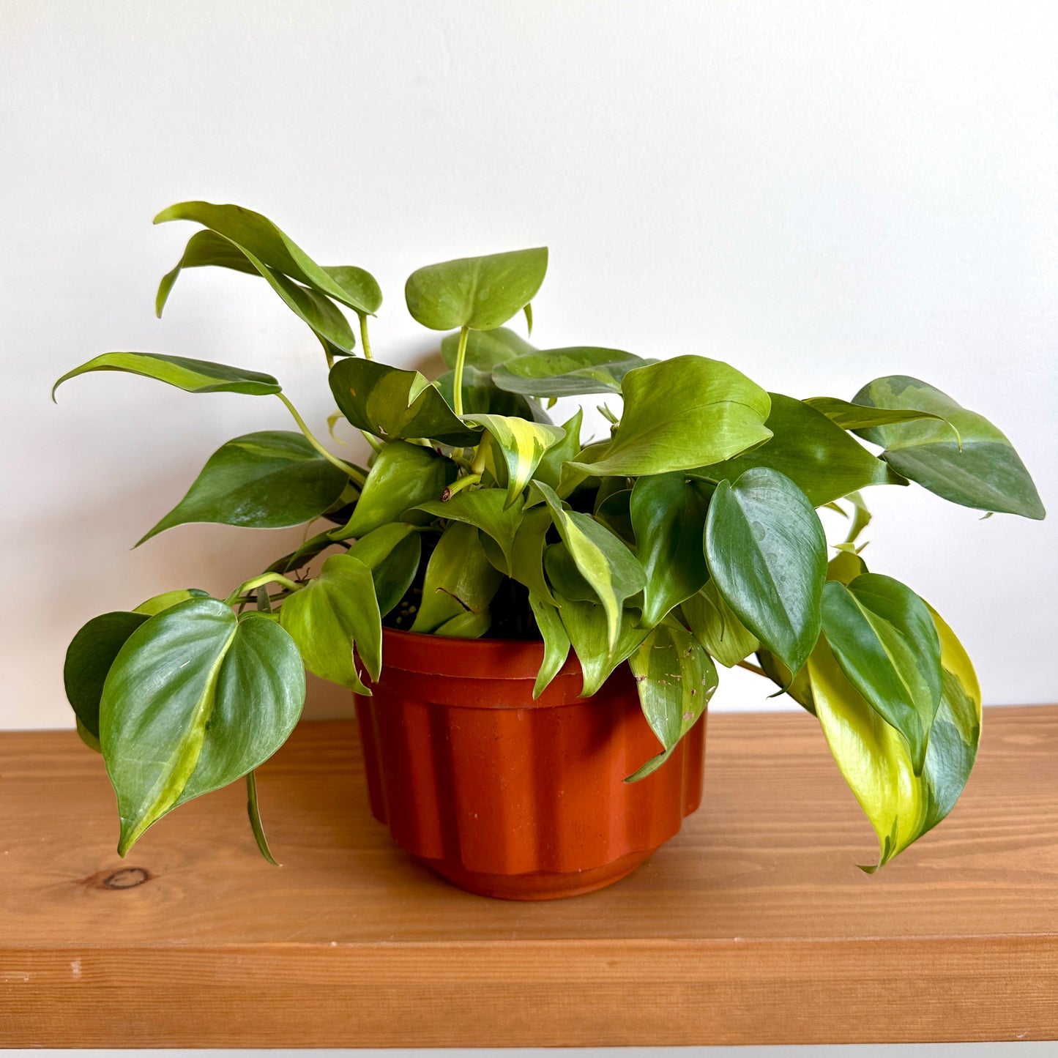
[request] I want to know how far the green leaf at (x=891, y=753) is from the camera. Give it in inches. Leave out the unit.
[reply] 21.8
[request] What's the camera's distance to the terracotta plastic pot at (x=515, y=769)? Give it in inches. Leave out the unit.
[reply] 23.4
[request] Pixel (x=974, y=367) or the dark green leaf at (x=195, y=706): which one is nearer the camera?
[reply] dark green leaf at (x=195, y=706)
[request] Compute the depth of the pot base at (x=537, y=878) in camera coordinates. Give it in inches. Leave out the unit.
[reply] 24.4
